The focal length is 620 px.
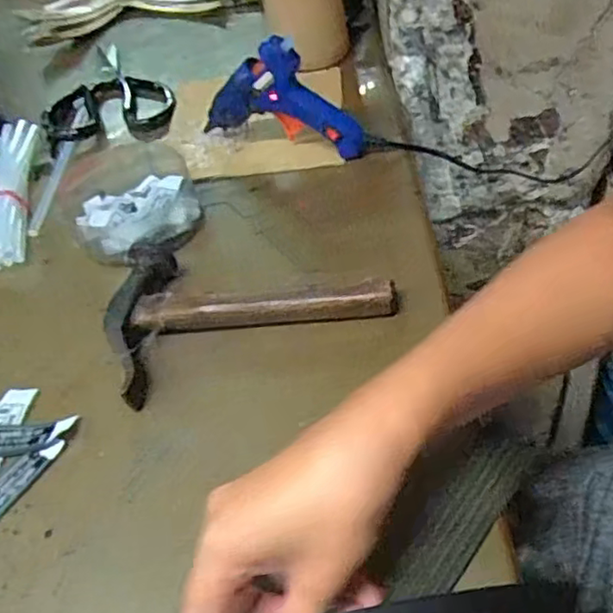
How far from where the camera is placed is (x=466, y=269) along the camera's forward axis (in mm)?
711

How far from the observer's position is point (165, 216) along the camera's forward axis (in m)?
0.504

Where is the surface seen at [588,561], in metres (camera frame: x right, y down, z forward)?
(0.198, 0.179, 0.401)

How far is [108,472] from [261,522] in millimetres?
157

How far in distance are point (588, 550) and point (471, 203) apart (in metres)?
0.367

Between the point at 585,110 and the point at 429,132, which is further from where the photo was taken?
the point at 429,132

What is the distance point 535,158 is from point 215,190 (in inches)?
12.17

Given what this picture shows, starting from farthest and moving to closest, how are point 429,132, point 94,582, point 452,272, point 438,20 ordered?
point 452,272, point 429,132, point 438,20, point 94,582

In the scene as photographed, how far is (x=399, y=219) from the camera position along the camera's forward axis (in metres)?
0.475

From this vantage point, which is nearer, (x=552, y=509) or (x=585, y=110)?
(x=552, y=509)

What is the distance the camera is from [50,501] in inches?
14.43

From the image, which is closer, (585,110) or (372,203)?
(372,203)

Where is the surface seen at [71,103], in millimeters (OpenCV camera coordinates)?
(-228, -201, 685)

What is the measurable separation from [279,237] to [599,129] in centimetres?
33.5

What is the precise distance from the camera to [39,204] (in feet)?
2.031

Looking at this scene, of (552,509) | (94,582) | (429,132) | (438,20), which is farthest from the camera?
(429,132)

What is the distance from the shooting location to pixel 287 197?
51.8cm

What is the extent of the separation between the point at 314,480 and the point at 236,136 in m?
0.403

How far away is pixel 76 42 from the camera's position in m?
0.782

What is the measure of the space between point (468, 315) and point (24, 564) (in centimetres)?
26.4

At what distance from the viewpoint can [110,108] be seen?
0.704 m

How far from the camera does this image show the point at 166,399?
407 millimetres

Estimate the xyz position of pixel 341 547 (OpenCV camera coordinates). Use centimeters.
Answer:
(1.6, 9.9, 25.2)
